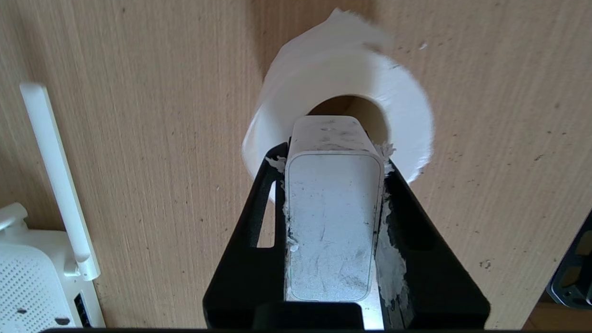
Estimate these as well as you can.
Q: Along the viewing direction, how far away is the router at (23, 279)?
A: roughly 28.8 cm
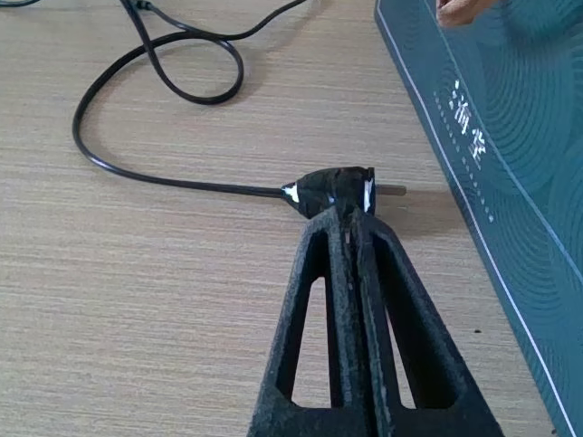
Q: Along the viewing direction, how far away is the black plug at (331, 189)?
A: roughly 26.0 cm
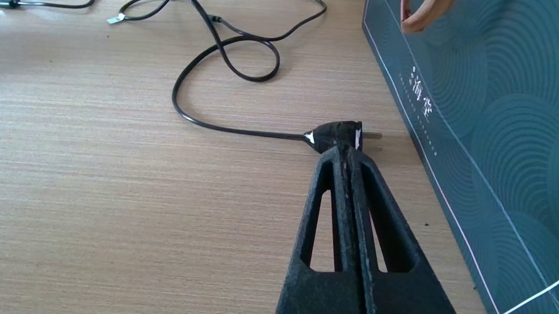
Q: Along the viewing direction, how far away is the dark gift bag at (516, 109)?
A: roughly 16.0 cm
